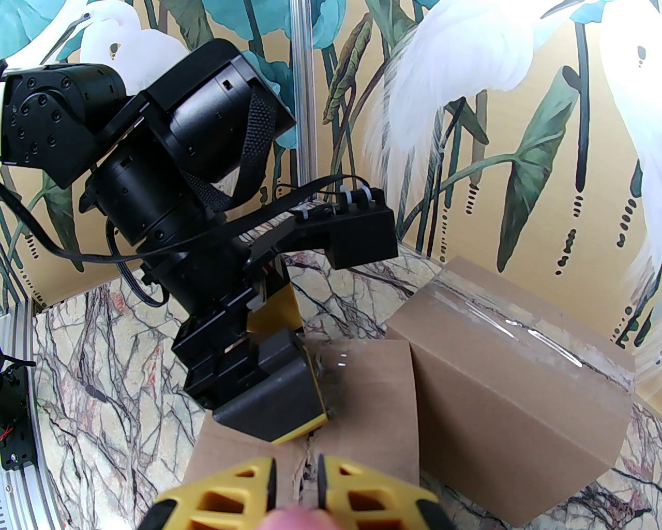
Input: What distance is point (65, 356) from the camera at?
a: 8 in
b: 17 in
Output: b
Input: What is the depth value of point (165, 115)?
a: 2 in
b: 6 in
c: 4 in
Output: b
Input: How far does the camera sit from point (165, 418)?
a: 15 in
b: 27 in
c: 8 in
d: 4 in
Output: a
